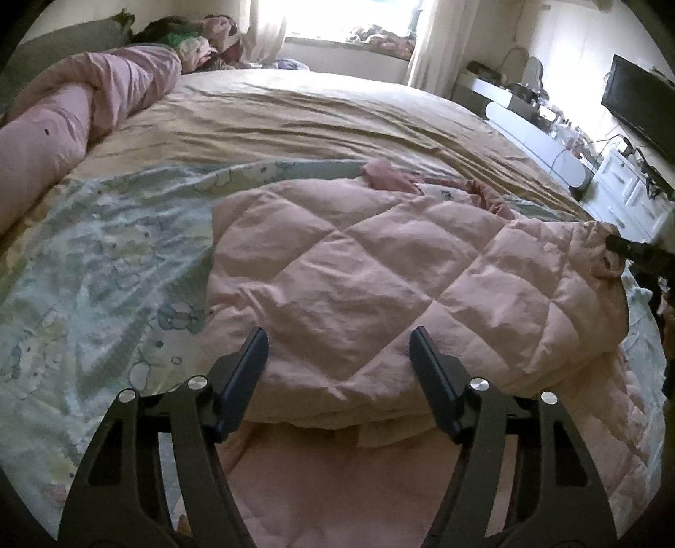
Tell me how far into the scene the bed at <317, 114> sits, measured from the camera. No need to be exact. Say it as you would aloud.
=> fifty-five centimetres
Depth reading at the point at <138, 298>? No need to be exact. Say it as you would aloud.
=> nineteen centimetres
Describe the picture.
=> Black gripper fingers reach toward a pink quilted fabric item on a bed in a cluttered bedroom with a window at the back.
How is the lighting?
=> Daylight from a bright, overexposed window lights the room, leaving the foreground fairly dim.
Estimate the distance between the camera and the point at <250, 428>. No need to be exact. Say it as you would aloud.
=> twelve centimetres
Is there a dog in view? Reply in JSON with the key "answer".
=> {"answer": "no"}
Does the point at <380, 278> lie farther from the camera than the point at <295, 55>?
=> no
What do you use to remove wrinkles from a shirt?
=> An iron
